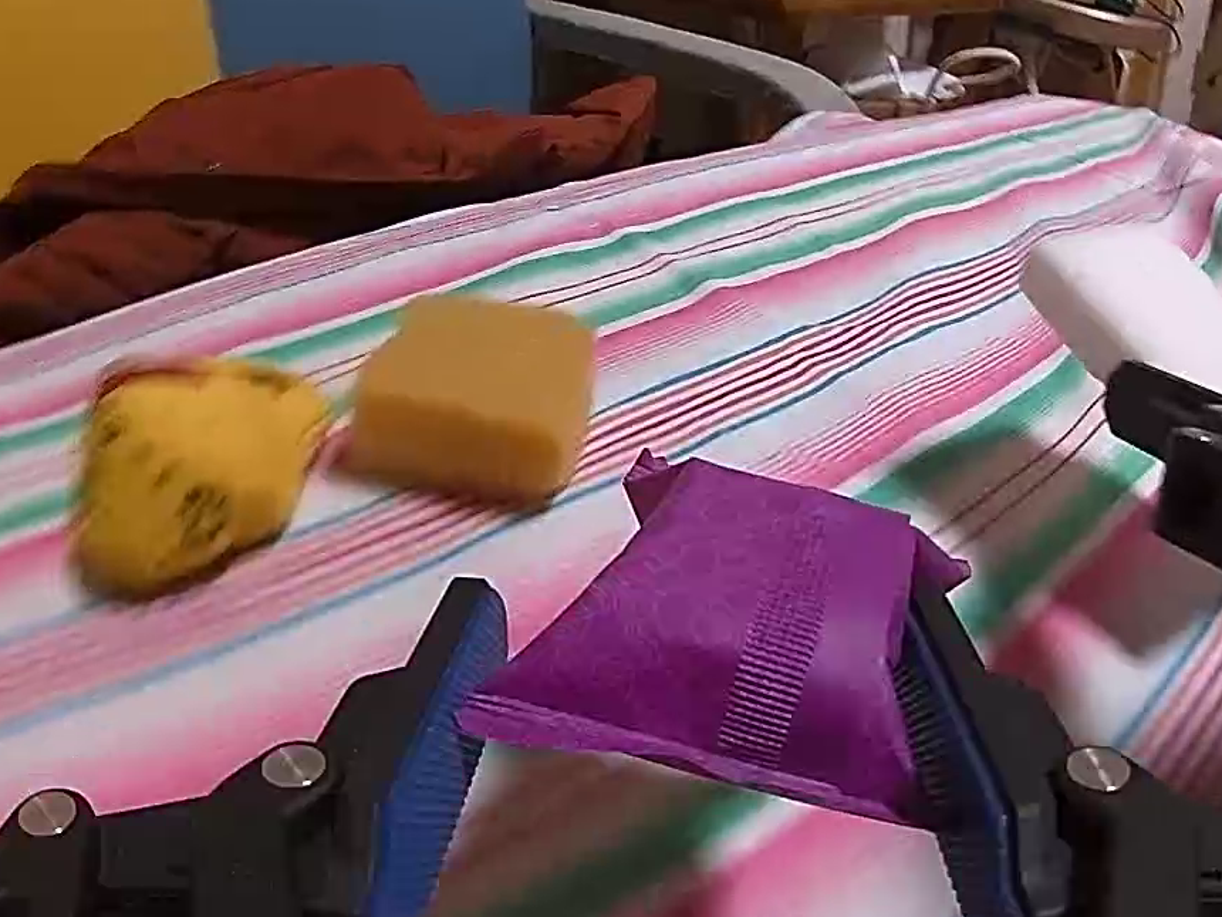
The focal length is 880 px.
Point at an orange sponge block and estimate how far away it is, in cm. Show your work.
Pixel: (479, 403)
Opposite edges: (357, 376), (590, 421)
Size in pixels = sqrt((590 - 357)**2 + (421 - 376)**2) = 237 px
True size ~ 6.5 cm
Depth = focal length * true size / size in pixels = 880 * 6.5 / 237 = 24.1 cm
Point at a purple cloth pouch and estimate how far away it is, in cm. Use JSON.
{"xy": [728, 637], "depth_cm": 9.7}
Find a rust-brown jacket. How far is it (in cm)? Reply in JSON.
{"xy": [174, 211], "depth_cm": 42.1}
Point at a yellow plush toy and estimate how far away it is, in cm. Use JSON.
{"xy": [188, 467], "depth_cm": 18.2}
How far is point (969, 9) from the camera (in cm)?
111.3
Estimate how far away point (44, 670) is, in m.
0.162
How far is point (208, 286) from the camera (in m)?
0.336
